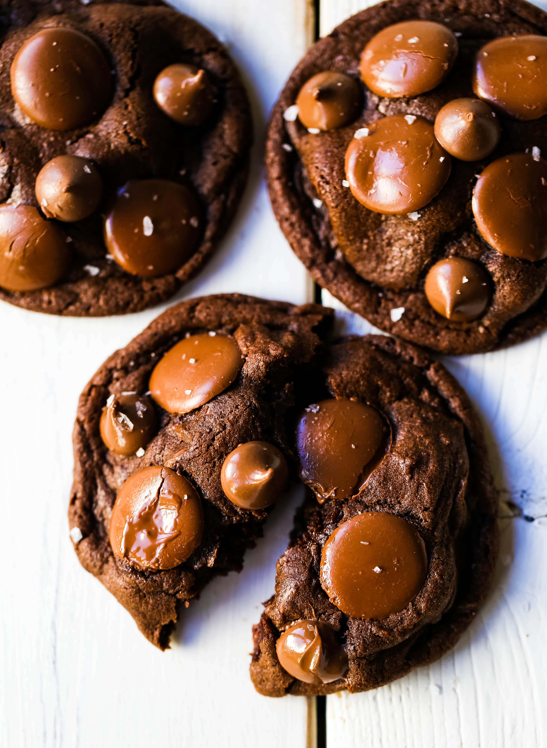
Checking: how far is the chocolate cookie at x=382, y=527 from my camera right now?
16.5 cm

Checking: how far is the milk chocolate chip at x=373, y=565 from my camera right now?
16.4 cm

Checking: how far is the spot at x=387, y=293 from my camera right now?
18.9 cm

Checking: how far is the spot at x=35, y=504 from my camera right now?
19.5 cm

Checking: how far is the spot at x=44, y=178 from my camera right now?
17.7 cm

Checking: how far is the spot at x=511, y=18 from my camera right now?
18.6 cm

